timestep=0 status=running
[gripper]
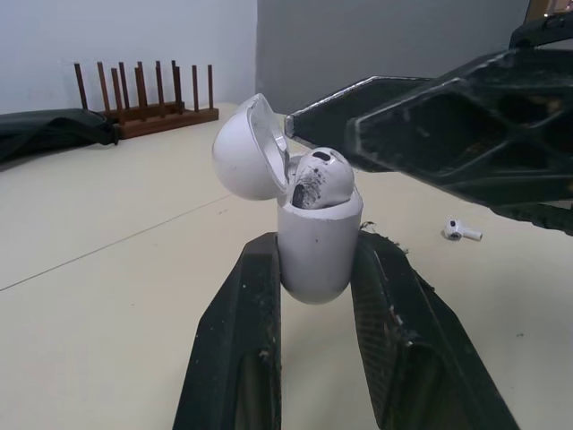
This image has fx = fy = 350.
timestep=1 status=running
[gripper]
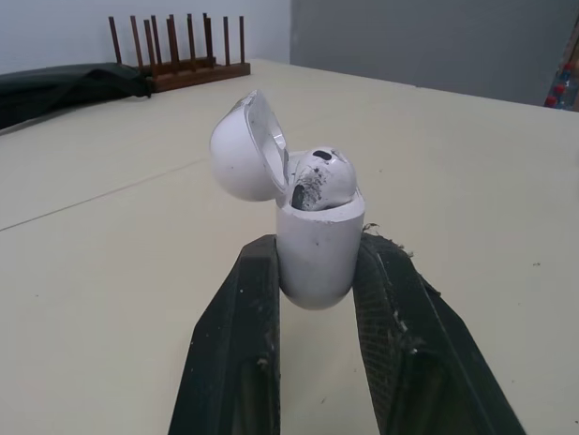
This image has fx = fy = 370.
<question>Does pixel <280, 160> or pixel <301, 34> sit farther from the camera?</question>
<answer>pixel <301, 34></answer>
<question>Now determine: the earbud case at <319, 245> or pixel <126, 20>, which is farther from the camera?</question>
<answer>pixel <126, 20></answer>
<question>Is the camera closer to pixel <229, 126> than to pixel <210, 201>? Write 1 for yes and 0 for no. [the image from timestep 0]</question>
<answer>1</answer>
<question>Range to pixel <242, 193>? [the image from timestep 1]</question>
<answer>0.078 metres</answer>
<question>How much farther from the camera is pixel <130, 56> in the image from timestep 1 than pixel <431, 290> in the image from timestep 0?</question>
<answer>0.551 metres</answer>
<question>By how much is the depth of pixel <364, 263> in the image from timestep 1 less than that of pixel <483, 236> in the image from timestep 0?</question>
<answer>0.211 metres</answer>
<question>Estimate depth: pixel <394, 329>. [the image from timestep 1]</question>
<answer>0.064 metres</answer>
